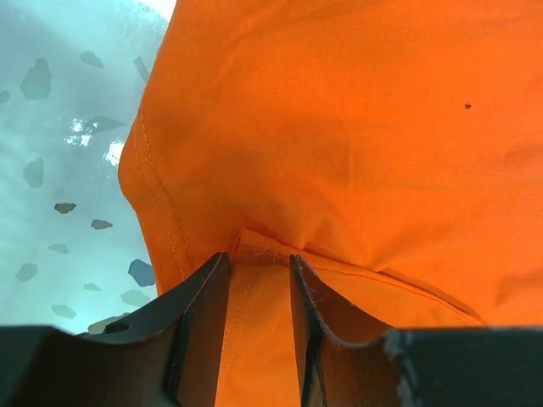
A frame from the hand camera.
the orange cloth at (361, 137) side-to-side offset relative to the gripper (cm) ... 4.8 right
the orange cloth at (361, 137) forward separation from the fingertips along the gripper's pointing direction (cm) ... 4.6
